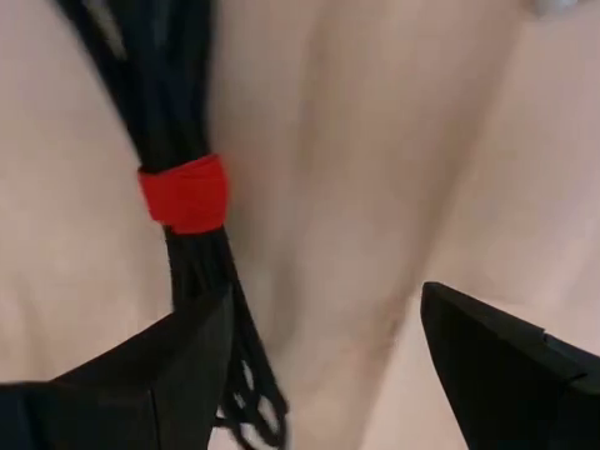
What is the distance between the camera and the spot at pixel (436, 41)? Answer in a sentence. In camera coordinates, the spot at pixel (436, 41) has a depth of 10cm.
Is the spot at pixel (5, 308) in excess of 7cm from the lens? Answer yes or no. yes
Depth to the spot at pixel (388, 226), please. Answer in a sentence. The spot at pixel (388, 226) lies at roughly 13cm from the camera.
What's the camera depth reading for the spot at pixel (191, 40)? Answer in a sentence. The photo places the spot at pixel (191, 40) at a depth of 10cm.
